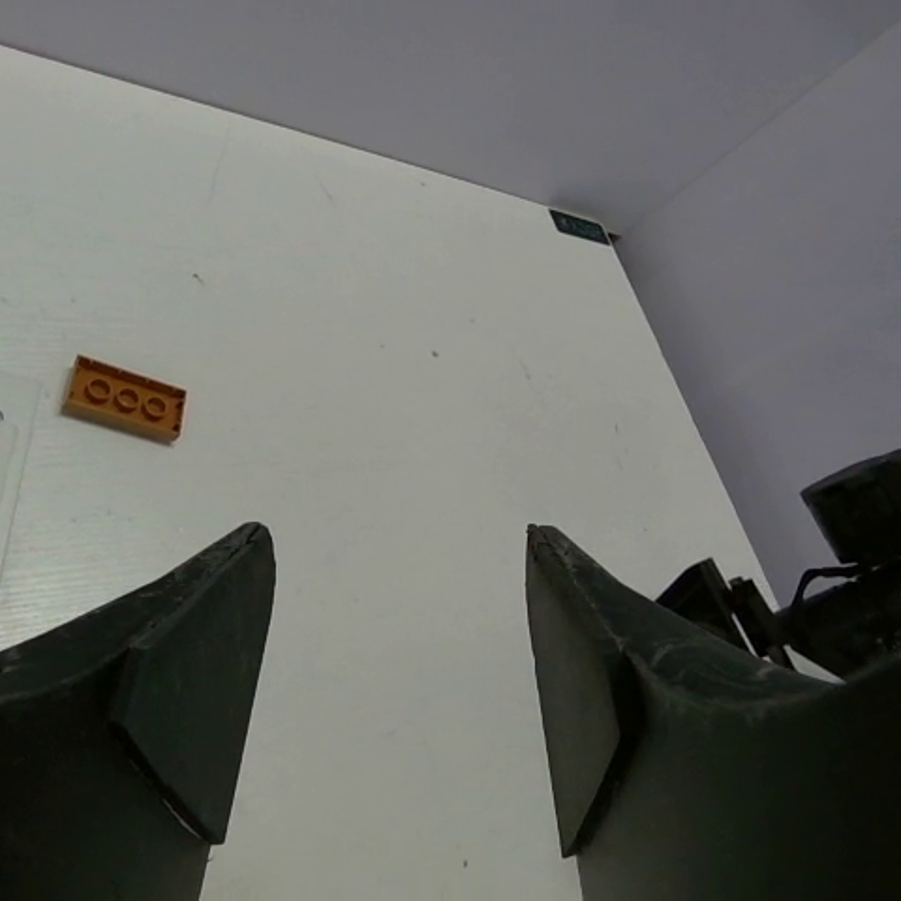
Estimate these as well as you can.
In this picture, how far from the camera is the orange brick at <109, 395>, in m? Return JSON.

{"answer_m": 0.413}

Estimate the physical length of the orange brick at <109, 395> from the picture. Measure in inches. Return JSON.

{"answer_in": 2.5}

